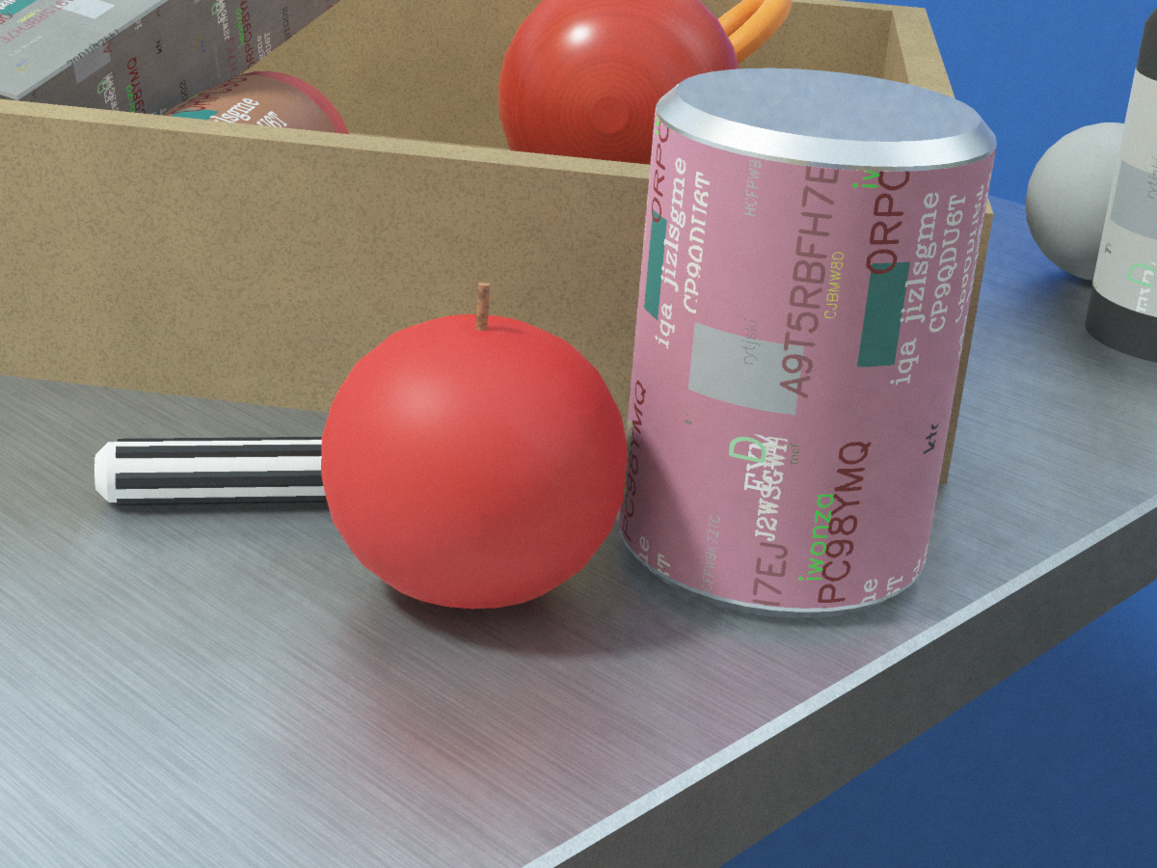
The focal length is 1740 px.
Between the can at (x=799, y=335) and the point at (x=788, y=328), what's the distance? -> 3 mm
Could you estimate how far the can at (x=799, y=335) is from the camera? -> 360 mm
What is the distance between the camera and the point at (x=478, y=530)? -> 353 mm
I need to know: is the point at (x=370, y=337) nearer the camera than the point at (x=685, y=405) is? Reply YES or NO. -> NO
